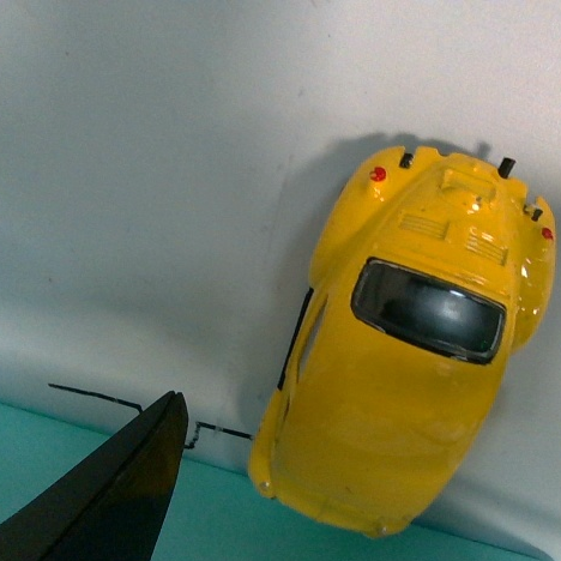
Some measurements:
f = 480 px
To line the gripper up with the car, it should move 0.2 inches right and 0.7 inches up.
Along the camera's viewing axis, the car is 3.3 inches out.
